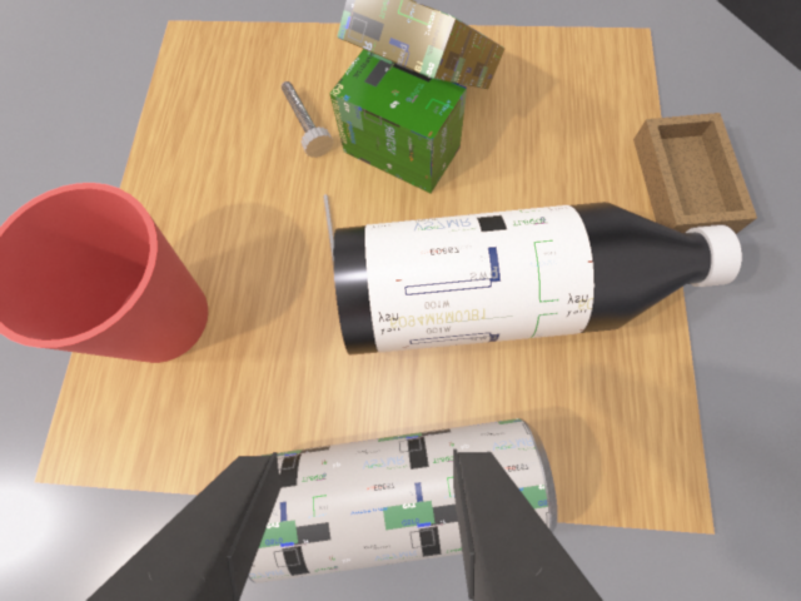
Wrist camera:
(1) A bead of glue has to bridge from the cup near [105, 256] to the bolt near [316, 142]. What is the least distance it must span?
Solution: 101 mm
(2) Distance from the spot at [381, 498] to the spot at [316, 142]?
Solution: 211 mm
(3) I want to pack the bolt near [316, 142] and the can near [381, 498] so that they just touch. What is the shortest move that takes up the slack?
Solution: 179 mm
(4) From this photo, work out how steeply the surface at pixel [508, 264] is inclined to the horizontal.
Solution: 12°
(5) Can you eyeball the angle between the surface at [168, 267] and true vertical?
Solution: 8°
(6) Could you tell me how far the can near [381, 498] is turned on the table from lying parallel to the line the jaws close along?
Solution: 7°
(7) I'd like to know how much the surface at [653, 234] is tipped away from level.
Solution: 29°
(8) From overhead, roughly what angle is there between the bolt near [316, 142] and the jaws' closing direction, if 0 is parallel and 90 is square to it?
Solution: 64°
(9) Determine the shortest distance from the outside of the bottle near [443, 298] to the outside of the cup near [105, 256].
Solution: 74 mm
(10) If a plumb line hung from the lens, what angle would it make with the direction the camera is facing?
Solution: 19°
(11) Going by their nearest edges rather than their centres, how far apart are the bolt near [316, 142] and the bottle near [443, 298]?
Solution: 76 mm
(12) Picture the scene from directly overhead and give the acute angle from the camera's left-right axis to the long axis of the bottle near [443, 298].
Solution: 5°
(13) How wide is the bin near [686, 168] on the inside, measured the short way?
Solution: 33 mm
